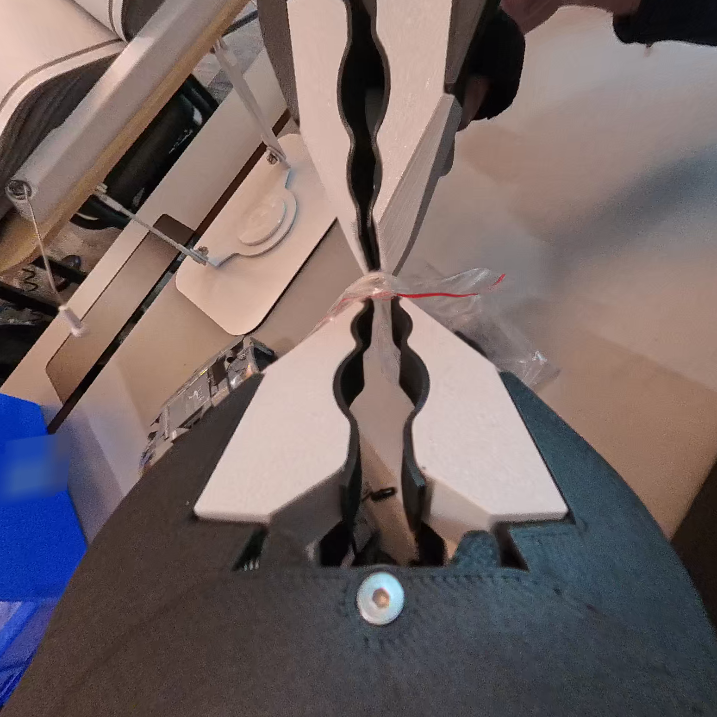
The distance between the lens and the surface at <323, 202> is fifteen inches.
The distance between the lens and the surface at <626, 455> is eight inches.
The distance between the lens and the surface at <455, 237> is eleven inches.
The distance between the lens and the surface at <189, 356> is fifteen inches.
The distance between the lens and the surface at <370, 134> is five inches.
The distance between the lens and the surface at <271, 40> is five inches.
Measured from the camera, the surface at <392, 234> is five inches away.
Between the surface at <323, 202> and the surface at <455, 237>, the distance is six inches.
